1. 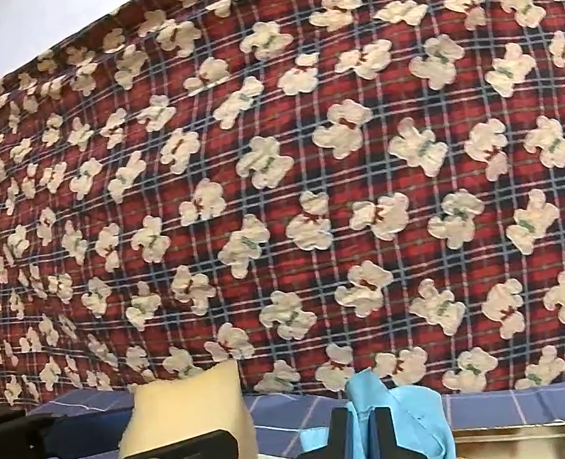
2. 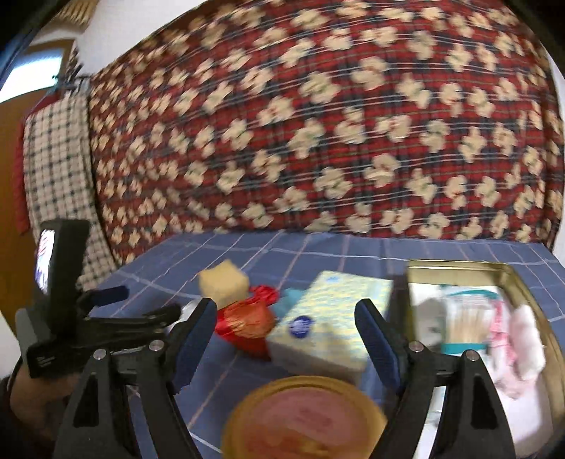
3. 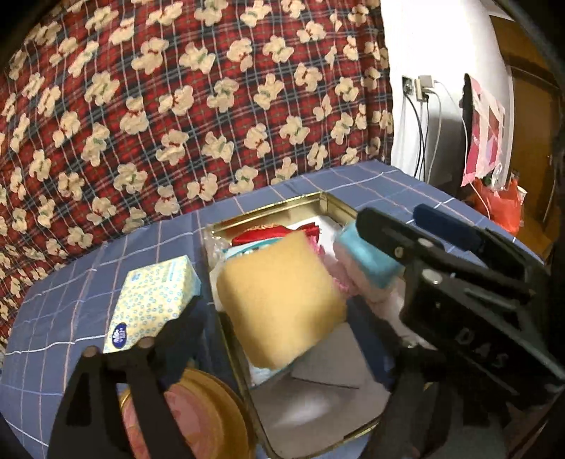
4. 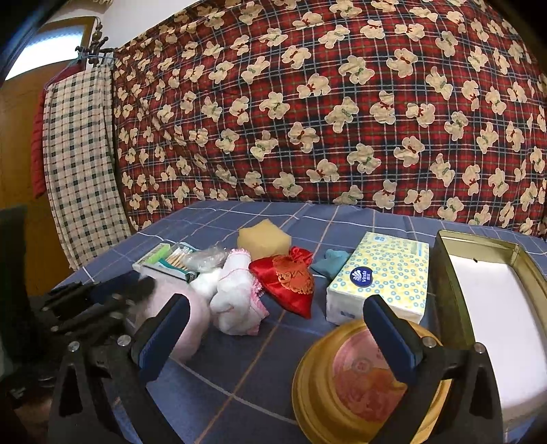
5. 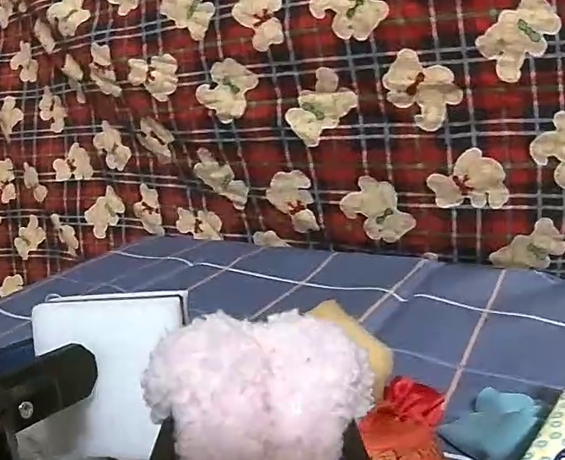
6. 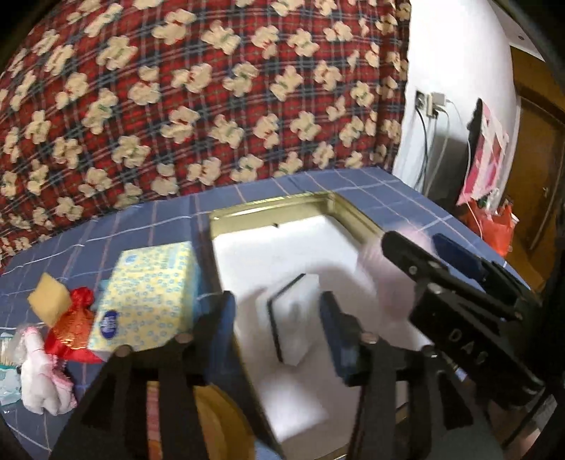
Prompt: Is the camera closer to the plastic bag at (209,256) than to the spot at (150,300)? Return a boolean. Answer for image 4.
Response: false

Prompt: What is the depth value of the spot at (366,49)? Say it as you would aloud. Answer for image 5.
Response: forty-six centimetres

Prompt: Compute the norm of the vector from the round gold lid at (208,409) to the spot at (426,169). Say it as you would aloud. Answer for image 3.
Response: eighty-six centimetres

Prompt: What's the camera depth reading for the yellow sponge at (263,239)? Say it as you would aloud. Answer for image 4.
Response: twenty-nine centimetres

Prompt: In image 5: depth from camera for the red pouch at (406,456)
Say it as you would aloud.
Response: nineteen centimetres

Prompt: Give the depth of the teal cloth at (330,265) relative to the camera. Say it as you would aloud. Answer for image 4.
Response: twenty-six centimetres

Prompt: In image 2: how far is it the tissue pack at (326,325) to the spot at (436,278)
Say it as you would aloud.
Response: twenty centimetres

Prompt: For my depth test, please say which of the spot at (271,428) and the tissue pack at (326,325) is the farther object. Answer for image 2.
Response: the tissue pack at (326,325)

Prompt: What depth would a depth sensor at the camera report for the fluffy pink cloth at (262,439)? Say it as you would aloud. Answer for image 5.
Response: ten centimetres

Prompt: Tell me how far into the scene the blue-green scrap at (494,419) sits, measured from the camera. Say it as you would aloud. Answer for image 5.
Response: twenty-four centimetres

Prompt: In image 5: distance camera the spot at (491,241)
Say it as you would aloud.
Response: forty-seven centimetres

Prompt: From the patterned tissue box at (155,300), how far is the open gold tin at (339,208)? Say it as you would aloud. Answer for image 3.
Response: twenty-seven centimetres

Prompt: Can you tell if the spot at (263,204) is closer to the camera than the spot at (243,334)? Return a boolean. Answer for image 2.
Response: false

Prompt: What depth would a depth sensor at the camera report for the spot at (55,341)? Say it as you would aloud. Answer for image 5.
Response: sixteen centimetres

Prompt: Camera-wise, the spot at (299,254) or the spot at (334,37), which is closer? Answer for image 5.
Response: the spot at (334,37)

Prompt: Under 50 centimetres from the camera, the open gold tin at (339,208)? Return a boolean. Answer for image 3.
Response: true

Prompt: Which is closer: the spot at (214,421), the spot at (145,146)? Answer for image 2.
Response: the spot at (214,421)

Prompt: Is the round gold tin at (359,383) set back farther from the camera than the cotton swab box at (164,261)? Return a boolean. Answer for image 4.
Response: false

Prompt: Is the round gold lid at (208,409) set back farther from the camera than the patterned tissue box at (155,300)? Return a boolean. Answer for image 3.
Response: false

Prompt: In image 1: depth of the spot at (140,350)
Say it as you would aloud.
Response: sixty centimetres

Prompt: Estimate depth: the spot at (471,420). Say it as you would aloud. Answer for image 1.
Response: thirty-seven centimetres

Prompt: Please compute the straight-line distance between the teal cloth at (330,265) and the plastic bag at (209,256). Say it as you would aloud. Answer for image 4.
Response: fifteen centimetres

